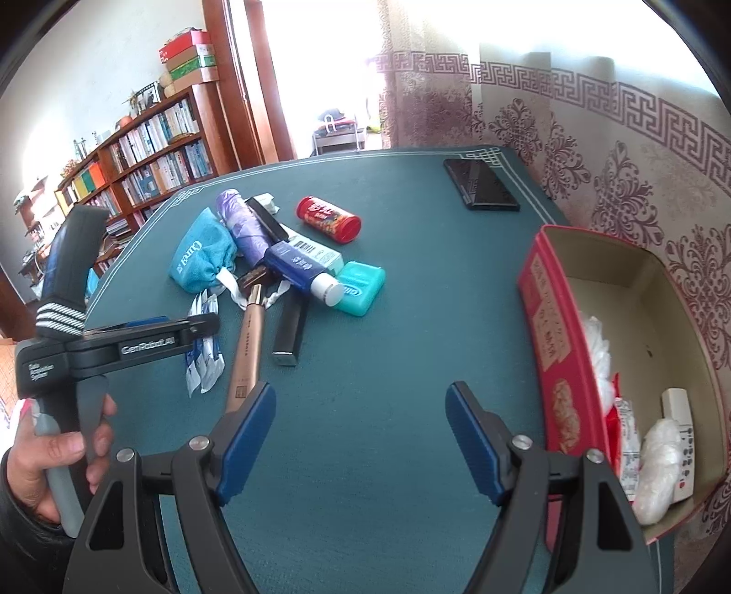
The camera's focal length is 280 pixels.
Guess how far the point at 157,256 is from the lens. about 37.2 cm
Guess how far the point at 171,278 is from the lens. about 32.2 cm
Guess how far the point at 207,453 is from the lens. about 6.6 cm
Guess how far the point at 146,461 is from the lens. about 6.1 cm
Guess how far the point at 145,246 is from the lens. about 40.9 cm
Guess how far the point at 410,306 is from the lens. about 23.9 cm
